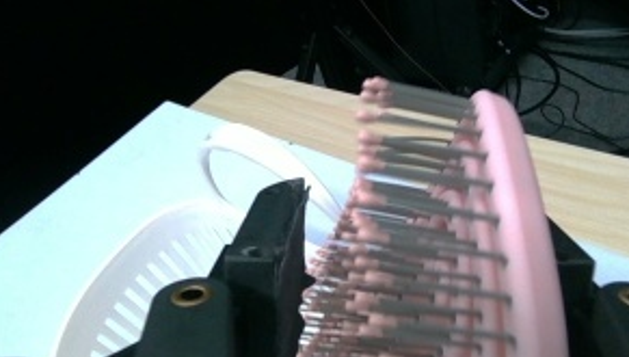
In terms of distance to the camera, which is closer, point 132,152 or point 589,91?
point 132,152

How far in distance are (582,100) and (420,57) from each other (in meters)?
0.452

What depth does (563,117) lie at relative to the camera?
1207 mm

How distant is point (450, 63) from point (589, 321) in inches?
51.23

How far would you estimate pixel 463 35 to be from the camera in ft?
3.952

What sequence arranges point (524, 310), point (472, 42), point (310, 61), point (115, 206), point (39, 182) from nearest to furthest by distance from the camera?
1. point (524, 310)
2. point (115, 206)
3. point (39, 182)
4. point (472, 42)
5. point (310, 61)

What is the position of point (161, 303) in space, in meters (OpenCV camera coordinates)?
(-0.022, 0.018, 0.067)

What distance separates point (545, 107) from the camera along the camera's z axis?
125.5cm

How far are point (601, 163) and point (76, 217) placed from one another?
432 mm

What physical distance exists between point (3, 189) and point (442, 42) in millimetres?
1056

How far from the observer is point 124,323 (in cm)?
22.8

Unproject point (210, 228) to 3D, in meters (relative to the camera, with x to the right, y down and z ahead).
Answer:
(-0.052, 0.025, 0.239)

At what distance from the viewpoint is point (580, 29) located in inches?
54.81

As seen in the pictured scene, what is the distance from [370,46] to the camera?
1.342m

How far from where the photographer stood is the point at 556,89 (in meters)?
1.280

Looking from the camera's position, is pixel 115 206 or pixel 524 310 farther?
pixel 115 206

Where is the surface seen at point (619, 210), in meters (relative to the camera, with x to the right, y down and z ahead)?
(0.195, 0.021, 0.289)

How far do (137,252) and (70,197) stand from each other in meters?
0.266

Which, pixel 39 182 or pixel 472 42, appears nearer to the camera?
pixel 39 182

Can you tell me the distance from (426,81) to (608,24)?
0.590m

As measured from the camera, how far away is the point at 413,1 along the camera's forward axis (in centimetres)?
120.6

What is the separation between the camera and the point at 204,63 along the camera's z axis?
1.128 metres

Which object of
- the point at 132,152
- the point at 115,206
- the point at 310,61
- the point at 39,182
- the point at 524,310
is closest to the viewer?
the point at 524,310
